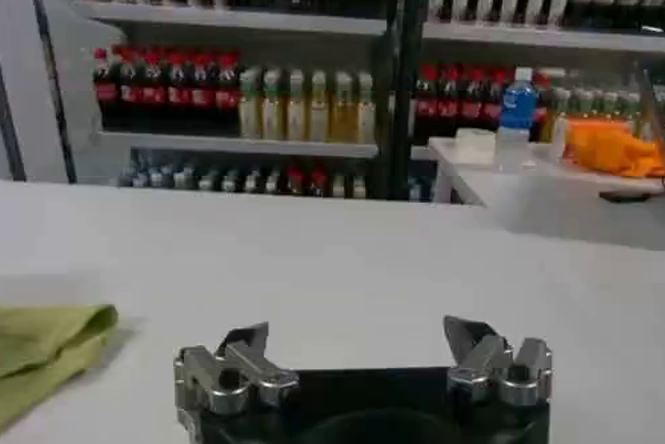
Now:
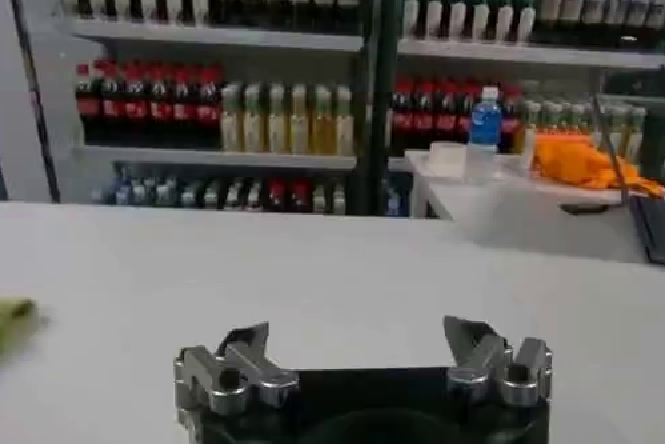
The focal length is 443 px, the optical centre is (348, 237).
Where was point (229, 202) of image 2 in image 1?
[247, 189]
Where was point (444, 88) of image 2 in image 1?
[469, 75]
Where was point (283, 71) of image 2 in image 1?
[303, 57]
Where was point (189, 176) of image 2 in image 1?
[207, 164]
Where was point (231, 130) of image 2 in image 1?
[249, 116]
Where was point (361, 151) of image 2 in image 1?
[383, 139]
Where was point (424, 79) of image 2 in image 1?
[448, 65]
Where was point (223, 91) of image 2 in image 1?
[242, 76]
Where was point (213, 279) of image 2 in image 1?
[234, 262]
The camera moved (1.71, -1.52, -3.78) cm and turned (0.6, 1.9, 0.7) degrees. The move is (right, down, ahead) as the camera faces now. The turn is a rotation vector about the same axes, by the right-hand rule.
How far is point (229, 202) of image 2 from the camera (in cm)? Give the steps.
Same point in image 1: (247, 189)
Lens distortion: small
With the camera's turn undone = (247, 189) rotated by (-0.6, -1.9, -0.7) degrees = (231, 195)
Shift in y = 195 - 202 = -7 px, too small to triangulate
Depth: about 144.4 cm
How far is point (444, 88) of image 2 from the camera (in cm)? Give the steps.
Same point in image 1: (469, 75)
Lens distortion: small
With the camera's turn undone = (469, 75) rotated by (-0.6, -1.9, -0.7) degrees = (451, 80)
Shift in y = 80 - 88 = -8 px, too small to triangulate
Depth: about 142.0 cm
